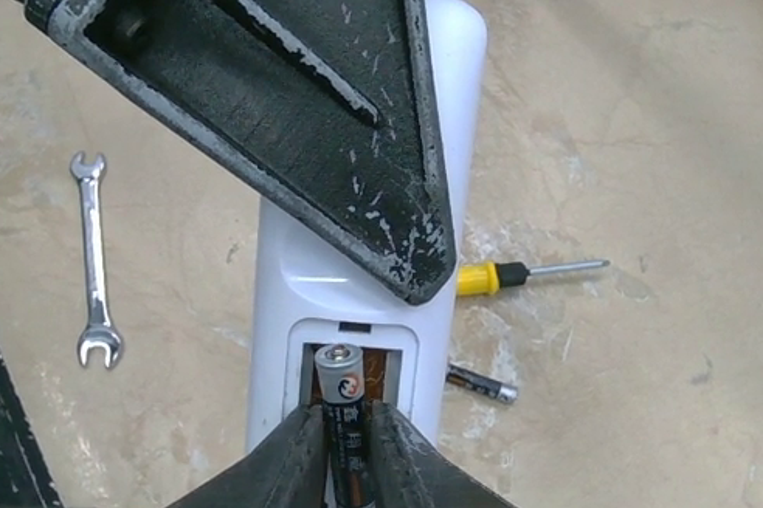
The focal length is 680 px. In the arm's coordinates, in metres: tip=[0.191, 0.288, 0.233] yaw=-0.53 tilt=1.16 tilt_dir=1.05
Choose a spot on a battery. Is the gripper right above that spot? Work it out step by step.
Battery: at (349, 462)
Where the gripper would land: (342, 419)
Gap right in the picture ≈ 0.002 m
Gap up in the picture ≈ -0.009 m
Picture right, in the arm's axes = (cos(yaw), sin(yaw)) = (cos(-0.53), sin(-0.53)) = (0.863, -0.506)
Picture up, in the arm's axes = (-sin(yaw), cos(yaw)) = (0.506, 0.863)
Move = gap right × picture right + gap up × picture up = 0.002 × (0.863, -0.506) + (-0.009) × (0.506, 0.863) = (-0.003, -0.009) m
Goal = tip + move = (0.191, 0.288) + (-0.003, -0.009) = (0.188, 0.279) m
Length of the move = √((-0.003)² + (-0.009)²) = 0.009 m
Lined up (within 0.02 m)? 0.009 < 0.02, so yes
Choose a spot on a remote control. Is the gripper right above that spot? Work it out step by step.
Remote control: at (286, 307)
Where the gripper would land: (342, 419)
Gap right in the picture ≈ -0.011 m
Gap up in the picture ≈ 0.020 m
Picture right, in the arm's axes = (cos(yaw), sin(yaw)) = (cos(-0.53), sin(-0.53)) = (0.863, -0.506)
Picture up, in the arm's axes = (-sin(yaw), cos(yaw)) = (0.506, 0.863)
Move = gap right × picture right + gap up × picture up = -0.011 × (0.863, -0.506) + 0.020 × (0.506, 0.863) = (0.001, 0.023) m
Goal = tip + move = (0.191, 0.288) + (0.001, 0.023) = (0.192, 0.311) m
Length of the move = √(0.001² + 0.023²) = 0.023 m
Lined up (within 0.02 m)? 0.023 ≥ 0.02, so no
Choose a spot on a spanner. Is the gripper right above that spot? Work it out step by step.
Spanner: at (93, 260)
Where the gripper would land: (342, 419)
Gap right in the picture ≈ -0.148 m
Gap up in the picture ≈ 0.128 m
Picture right, in the arm's axes = (cos(yaw), sin(yaw)) = (cos(-0.53), sin(-0.53)) = (0.863, -0.506)
Picture up, in the arm's axes = (-sin(yaw), cos(yaw)) = (0.506, 0.863)
Move = gap right × picture right + gap up × picture up = -0.148 × (0.863, -0.506) + 0.128 × (0.506, 0.863) = (-0.063, 0.185) m
Goal = tip + move = (0.191, 0.288) + (-0.063, 0.185) = (0.128, 0.473) m
Length of the move = √((-0.063)² + 0.185²) = 0.195 m
Lined up (within 0.02 m)? 0.195 ≥ 0.02, so no
